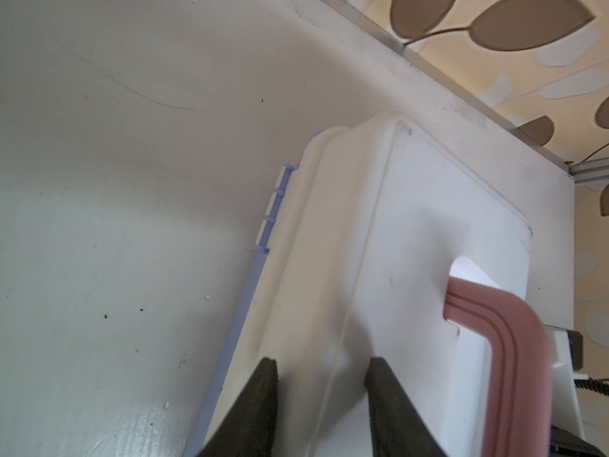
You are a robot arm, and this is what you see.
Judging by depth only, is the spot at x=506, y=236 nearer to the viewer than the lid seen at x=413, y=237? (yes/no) No
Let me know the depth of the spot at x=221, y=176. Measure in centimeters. 19.9 centimeters
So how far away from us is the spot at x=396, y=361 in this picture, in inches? 3.5 inches
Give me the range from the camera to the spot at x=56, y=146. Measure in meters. 0.162 meters
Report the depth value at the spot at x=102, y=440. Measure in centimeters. 16.3 centimeters
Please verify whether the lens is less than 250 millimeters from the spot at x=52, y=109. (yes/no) Yes
